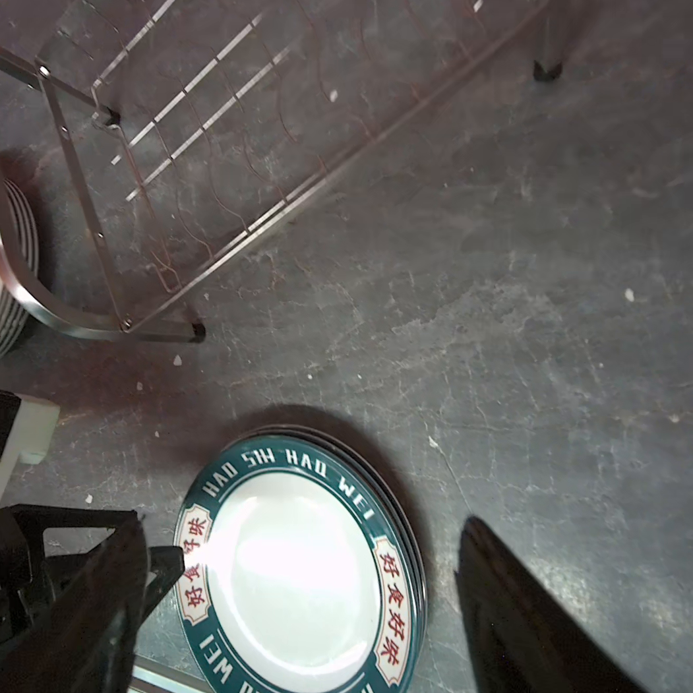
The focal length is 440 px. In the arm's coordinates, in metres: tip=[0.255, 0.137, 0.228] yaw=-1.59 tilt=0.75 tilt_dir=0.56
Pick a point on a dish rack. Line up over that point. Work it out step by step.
Dish rack: at (258, 39)
Spot straight below the gripper: (450, 431)
Offset right in the picture ~ -0.143 m
Offset up in the picture ~ 0.295 m
Picture right, in the arm's axes = (cos(yaw), sin(yaw)) = (cos(-1.59), sin(-1.59)) = (-0.019, -1.000)
Picture up, in the arm's axes = (-sin(yaw), cos(yaw)) = (1.000, -0.019)
Move = offset right * picture right + offset up * picture up = -0.143 * (-0.019, -1.000) + 0.295 * (1.000, -0.019) = (0.298, 0.137) m
Target = tip + move = (0.255, 0.137) + (0.298, 0.137) = (0.553, 0.274) m
Length of the move = sqrt(0.298**2 + 0.137**2) = 0.328 m
Lined up before moving (within 0.02 m)? 0.328 >= 0.02, so no
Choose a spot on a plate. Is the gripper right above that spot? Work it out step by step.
Plate: at (301, 606)
Spot straight below the gripper: (450, 431)
Offset right in the picture ~ -0.105 m
Offset up in the picture ~ -0.119 m
Picture right, in the arm's axes = (cos(yaw), sin(yaw)) = (cos(-1.59), sin(-1.59)) = (-0.019, -1.000)
Picture up, in the arm's axes = (-sin(yaw), cos(yaw)) = (1.000, -0.019)
Move = offset right * picture right + offset up * picture up = -0.105 * (-0.019, -1.000) + (-0.119) * (1.000, -0.019) = (-0.117, 0.107) m
Target = tip + move = (0.255, 0.137) + (-0.117, 0.107) = (0.138, 0.244) m
Length of the move = sqrt((-0.117)**2 + 0.107**2) = 0.159 m
Lined up (within 0.02 m)? 0.159 >= 0.02, so no
